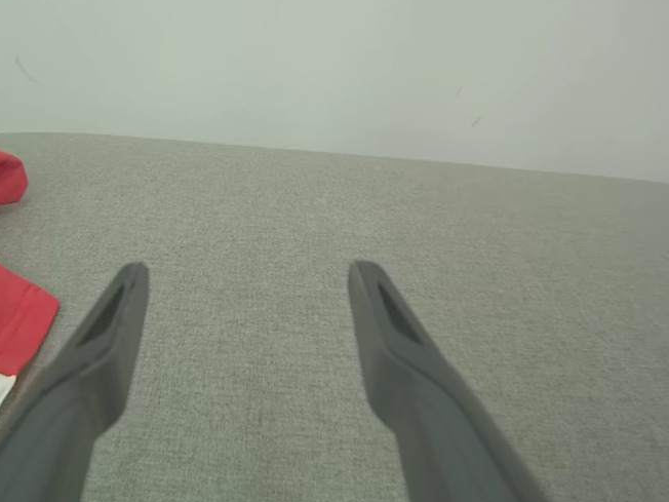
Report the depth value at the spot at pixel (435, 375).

about 7.8cm

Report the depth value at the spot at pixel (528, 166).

about 72.7cm

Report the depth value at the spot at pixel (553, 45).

about 64.8cm

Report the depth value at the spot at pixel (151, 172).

about 38.6cm

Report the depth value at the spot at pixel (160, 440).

about 19.3cm

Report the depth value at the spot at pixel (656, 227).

about 42.1cm

